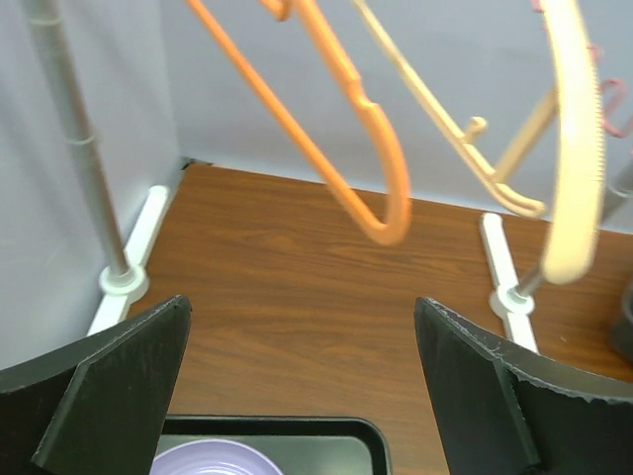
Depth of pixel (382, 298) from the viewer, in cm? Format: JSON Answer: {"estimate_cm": 59}
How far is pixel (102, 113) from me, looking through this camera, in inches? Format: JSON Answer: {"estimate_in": 19}
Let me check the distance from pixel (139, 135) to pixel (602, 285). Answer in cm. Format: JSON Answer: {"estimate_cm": 81}
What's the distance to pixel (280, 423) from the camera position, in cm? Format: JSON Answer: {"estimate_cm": 44}
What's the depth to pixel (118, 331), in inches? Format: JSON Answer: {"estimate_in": 4}
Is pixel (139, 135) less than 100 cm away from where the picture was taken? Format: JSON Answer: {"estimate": true}
